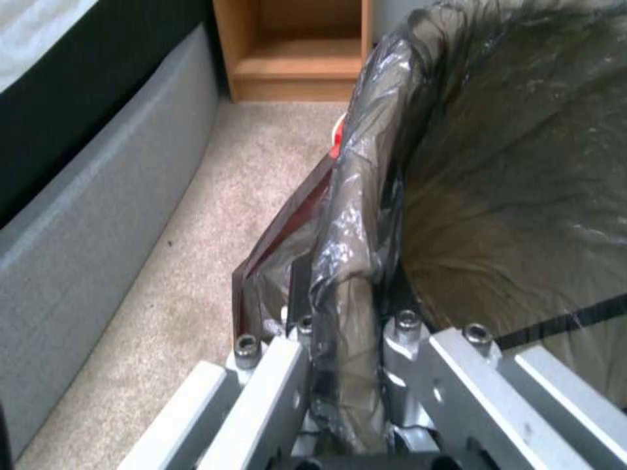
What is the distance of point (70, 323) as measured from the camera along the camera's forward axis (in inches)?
18.90

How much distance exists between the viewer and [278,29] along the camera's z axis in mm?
1126

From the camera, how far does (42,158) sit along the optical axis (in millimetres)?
446

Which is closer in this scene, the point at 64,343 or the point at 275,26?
the point at 64,343

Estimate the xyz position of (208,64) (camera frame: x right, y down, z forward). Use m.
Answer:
(-0.272, -0.340, 0.852)

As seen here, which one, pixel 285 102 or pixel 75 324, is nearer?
pixel 75 324

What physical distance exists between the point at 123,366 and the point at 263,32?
924 millimetres

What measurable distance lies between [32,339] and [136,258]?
0.196 metres

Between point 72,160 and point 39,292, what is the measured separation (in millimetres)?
156

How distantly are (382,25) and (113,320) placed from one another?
1023 mm

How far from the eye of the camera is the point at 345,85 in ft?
3.025

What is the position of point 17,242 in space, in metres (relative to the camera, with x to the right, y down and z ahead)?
(-0.371, 0.006, 0.405)

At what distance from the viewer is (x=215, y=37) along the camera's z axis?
930 mm

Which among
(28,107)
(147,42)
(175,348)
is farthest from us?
(147,42)

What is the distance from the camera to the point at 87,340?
0.514m

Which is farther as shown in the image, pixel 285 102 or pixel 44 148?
pixel 285 102

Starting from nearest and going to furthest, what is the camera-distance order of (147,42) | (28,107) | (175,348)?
(28,107) → (175,348) → (147,42)

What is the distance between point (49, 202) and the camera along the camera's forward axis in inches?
17.45

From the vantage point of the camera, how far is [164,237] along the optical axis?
0.678 metres

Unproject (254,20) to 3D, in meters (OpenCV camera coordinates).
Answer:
(-0.188, -0.530, 1.060)

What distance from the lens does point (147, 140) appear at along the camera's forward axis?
0.610 m

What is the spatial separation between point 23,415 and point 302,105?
0.788 meters

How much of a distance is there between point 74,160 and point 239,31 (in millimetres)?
626
